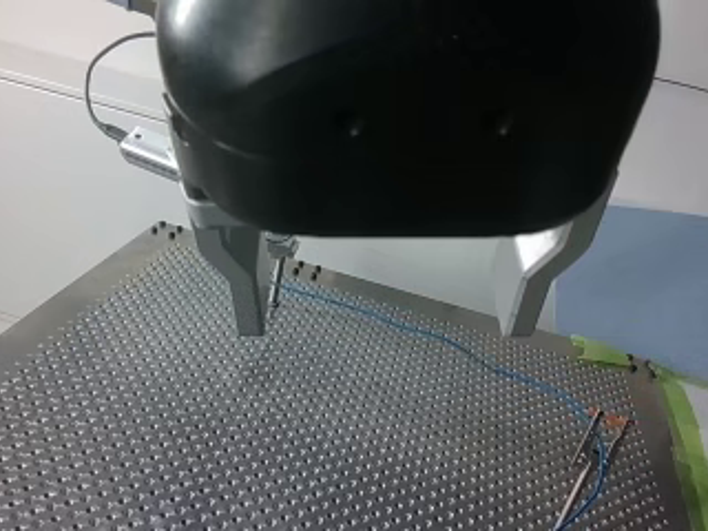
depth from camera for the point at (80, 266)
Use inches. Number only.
68.8
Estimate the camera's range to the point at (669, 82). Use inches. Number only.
55.3
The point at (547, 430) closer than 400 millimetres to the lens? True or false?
false
